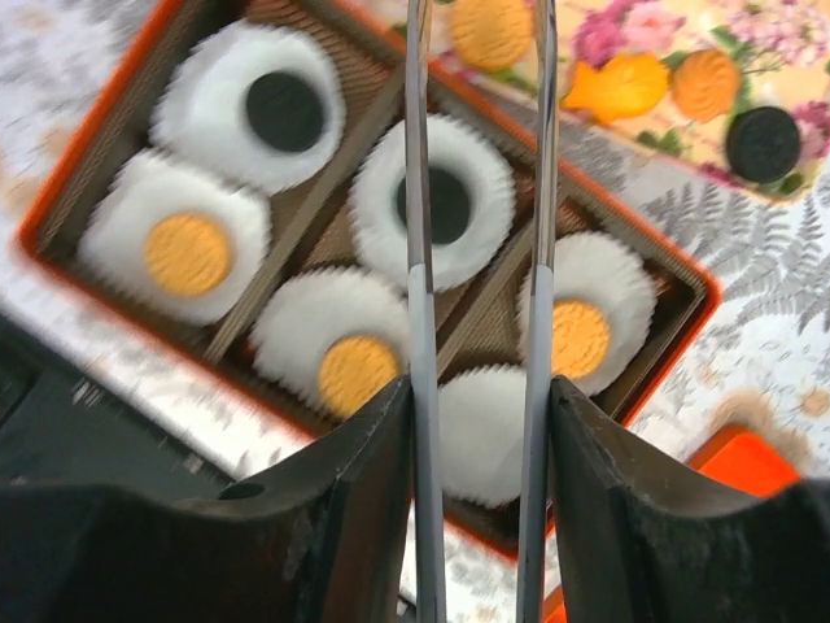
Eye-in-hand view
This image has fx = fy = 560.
Q: Are the gripper fingertips closer than 0.8 meters to the floral tray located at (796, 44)? Answer yes or no.
A: Yes.
Q: How far is the tan cookie located at (186, 249) beyond where the jaws currently end, along the gripper axis (meters)? Round it. Leave out the unit.
A: 0.15
Q: how far till the fingertips are even with the orange swirl
I need it in meters. Round it. Leave out the unit.
A: 0.24
Q: distance left right from fingers to the orange swirl (meters)? Round it.
A: right by 0.13
